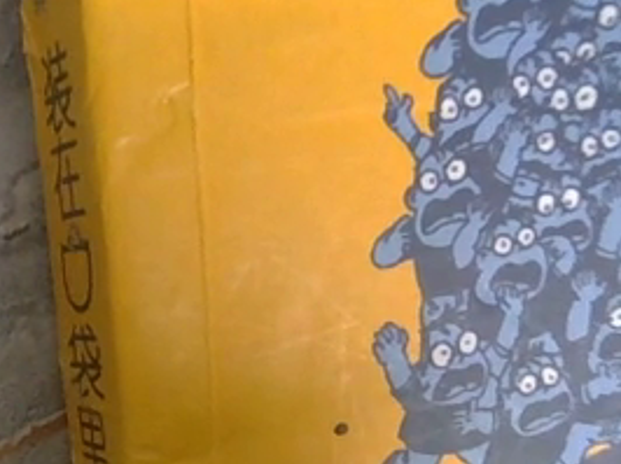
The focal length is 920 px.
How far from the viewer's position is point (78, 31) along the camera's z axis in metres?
0.067

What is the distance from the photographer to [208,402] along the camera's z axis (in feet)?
0.250

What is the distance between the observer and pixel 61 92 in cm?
7.0

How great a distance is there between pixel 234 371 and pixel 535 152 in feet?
0.128

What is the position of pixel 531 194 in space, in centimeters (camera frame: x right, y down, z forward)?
(2.2, -0.4, 9.6)

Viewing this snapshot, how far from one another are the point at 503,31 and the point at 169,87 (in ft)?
0.117

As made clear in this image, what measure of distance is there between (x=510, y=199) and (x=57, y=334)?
0.046 m

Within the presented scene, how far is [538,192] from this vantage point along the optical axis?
3.78 inches

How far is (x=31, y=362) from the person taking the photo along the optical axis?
7.9 centimetres

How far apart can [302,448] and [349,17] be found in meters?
0.038

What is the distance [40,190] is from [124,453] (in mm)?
24

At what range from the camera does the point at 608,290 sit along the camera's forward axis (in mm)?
104

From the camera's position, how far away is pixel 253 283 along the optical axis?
0.078 meters

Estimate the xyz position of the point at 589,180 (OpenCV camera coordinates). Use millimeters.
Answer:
(29, -5, 100)

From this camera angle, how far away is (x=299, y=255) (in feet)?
0.264

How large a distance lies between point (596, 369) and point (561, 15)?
0.039 meters

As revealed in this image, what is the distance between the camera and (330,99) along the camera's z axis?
81 mm

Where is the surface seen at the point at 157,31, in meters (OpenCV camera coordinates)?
(-0.012, -0.015, 0.070)
